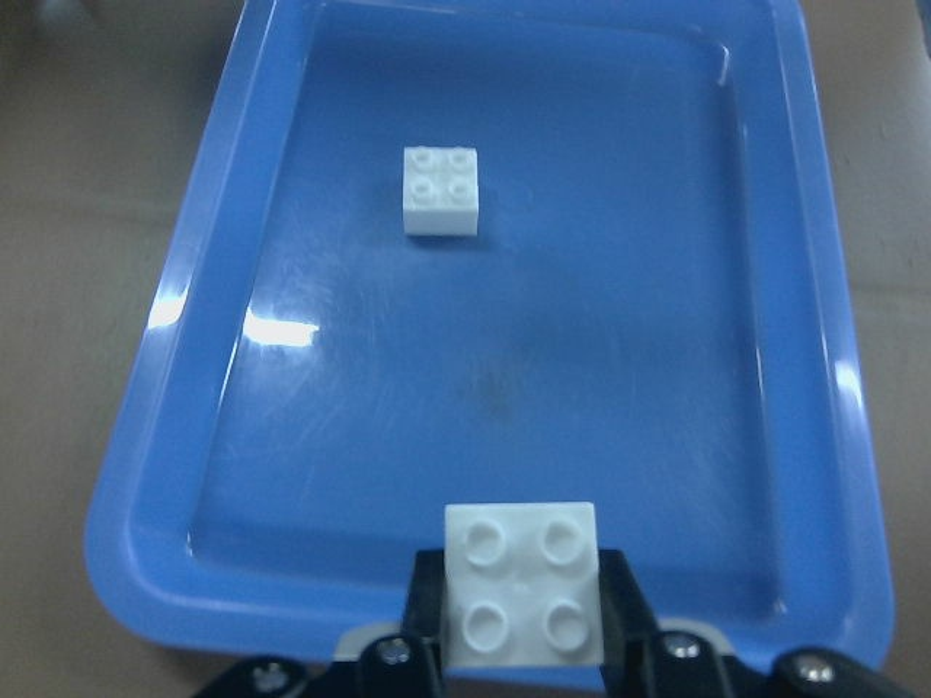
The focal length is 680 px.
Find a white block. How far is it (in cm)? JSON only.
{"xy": [521, 560], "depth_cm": 13.7}
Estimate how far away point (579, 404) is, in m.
0.27
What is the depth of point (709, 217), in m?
0.31
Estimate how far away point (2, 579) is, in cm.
23.5
